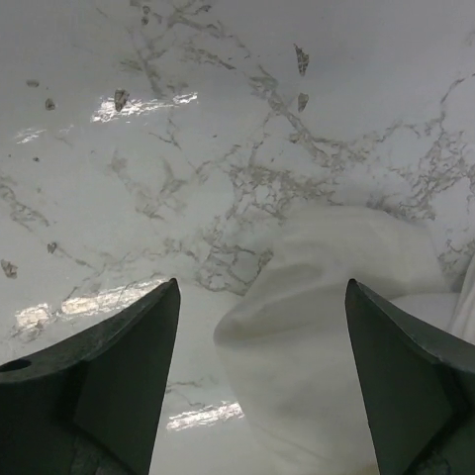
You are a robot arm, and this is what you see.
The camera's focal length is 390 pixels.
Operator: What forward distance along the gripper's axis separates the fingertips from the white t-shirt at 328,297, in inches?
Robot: 1.0 in
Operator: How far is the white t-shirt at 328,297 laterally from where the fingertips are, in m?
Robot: right: 0.034 m
